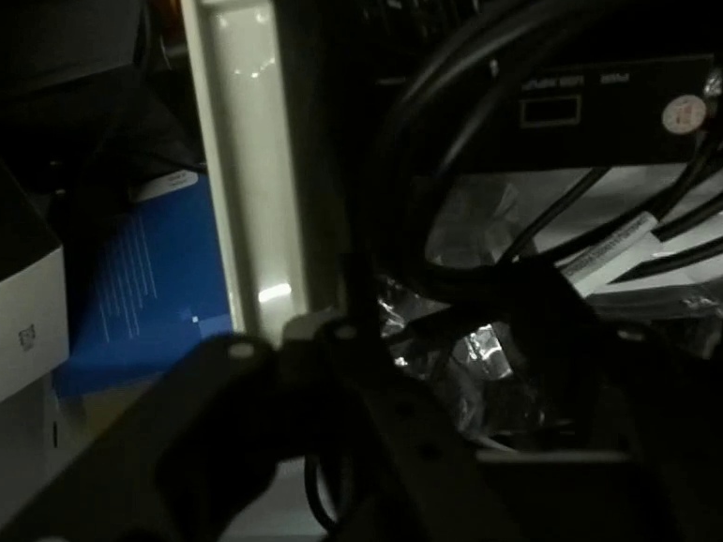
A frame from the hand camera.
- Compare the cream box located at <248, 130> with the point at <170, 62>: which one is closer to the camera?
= cream box located at <248, 130>
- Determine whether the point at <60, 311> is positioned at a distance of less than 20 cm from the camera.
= No
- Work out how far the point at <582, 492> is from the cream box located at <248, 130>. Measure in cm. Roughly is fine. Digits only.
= 10
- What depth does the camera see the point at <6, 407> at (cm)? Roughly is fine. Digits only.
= 42
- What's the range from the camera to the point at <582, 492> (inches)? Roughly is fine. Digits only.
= 4
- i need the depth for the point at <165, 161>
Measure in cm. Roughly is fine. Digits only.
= 35
